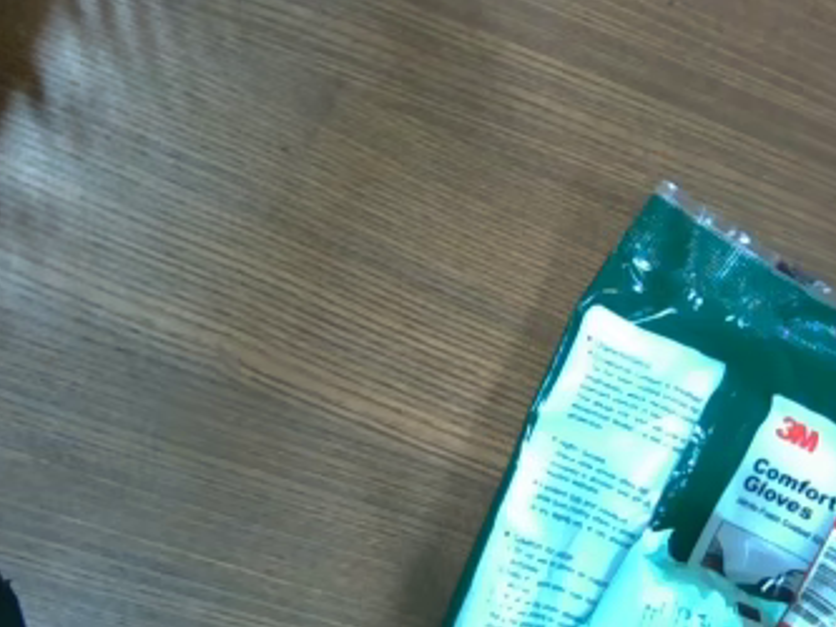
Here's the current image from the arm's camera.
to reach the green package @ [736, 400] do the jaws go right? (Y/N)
Y.
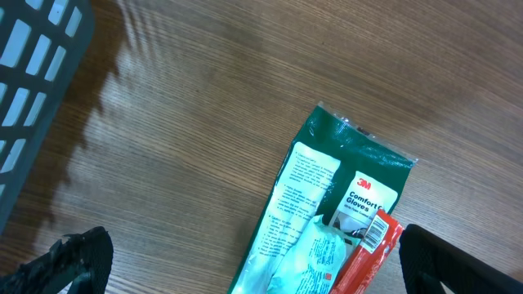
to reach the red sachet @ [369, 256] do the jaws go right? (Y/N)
Y.
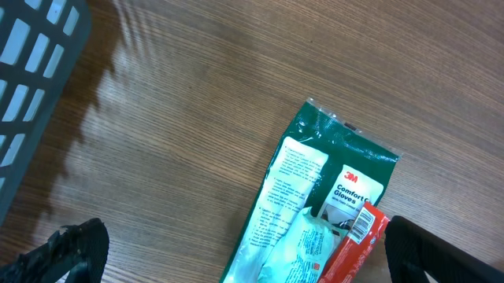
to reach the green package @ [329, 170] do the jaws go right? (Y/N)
Y.
